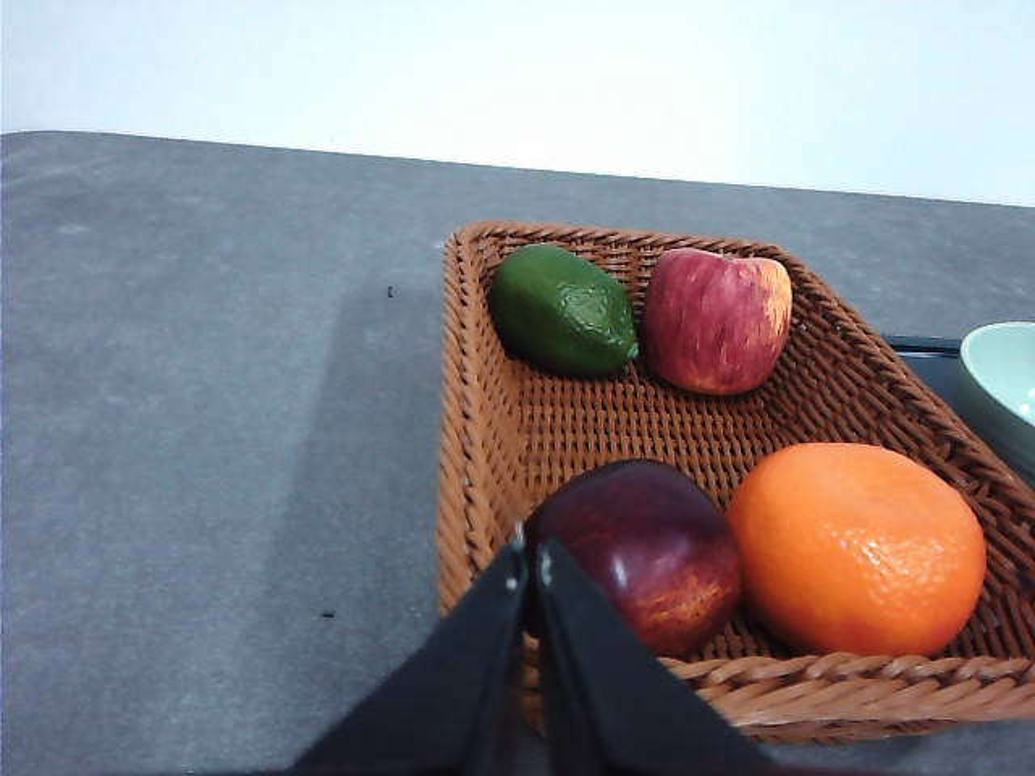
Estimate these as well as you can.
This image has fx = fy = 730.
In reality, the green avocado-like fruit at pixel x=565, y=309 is 8.1 cm wide.
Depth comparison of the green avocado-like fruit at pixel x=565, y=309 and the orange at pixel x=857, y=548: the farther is the green avocado-like fruit.
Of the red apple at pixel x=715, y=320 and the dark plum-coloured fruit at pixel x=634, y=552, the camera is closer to the dark plum-coloured fruit.
